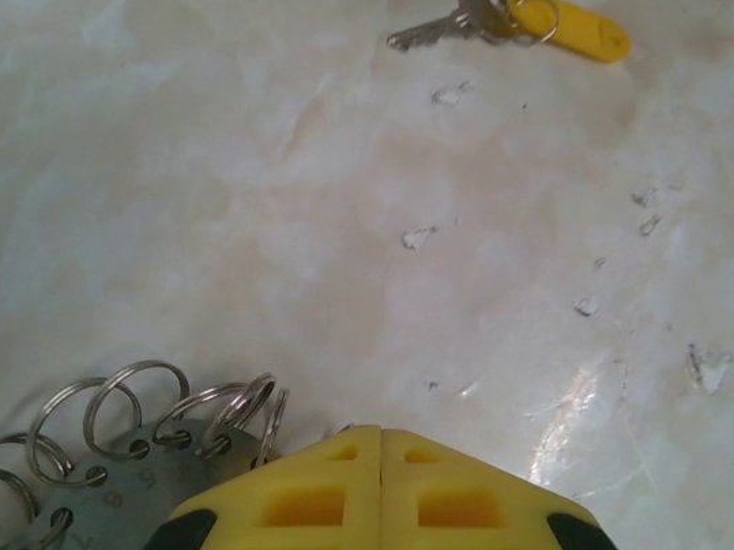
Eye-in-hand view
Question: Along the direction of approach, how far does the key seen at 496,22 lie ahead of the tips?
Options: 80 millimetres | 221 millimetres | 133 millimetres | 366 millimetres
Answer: 133 millimetres

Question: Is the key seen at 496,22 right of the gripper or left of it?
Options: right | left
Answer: right

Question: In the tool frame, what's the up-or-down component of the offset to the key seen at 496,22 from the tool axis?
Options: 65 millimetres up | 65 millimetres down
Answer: 65 millimetres up

